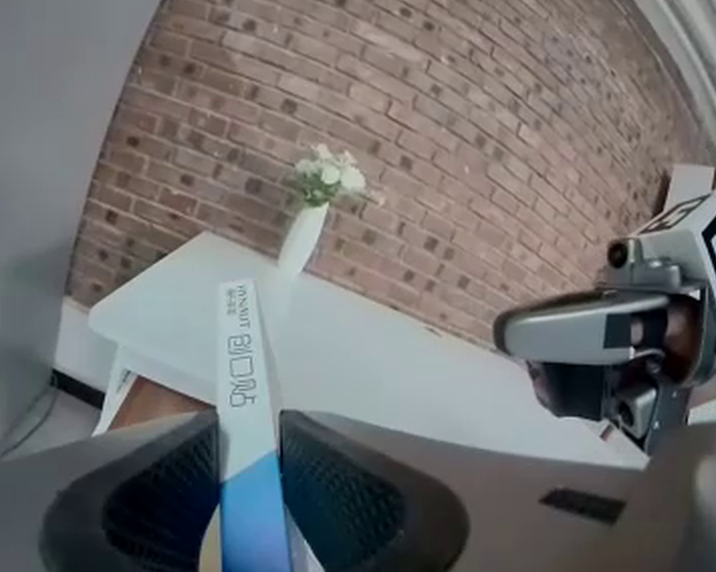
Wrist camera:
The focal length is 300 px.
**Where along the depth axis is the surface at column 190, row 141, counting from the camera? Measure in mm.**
about 658 millimetres

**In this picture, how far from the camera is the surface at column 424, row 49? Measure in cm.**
about 77.0 centimetres

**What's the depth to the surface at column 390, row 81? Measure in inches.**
about 30.3 inches

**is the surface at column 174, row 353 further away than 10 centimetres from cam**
yes

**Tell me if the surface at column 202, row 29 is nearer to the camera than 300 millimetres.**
no

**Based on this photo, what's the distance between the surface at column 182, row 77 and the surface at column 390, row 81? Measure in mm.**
about 569 millimetres

